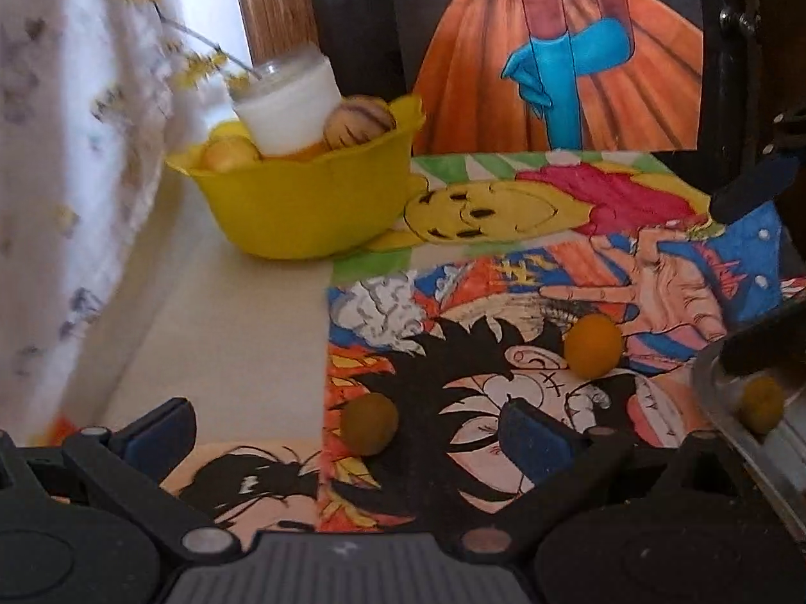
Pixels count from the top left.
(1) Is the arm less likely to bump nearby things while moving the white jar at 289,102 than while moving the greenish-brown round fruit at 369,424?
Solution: No
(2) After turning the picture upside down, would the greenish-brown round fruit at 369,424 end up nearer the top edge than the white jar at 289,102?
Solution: Yes
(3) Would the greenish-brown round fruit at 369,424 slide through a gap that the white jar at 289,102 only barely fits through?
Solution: Yes
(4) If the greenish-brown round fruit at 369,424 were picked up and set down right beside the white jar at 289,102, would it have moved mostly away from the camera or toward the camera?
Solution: Away from the camera
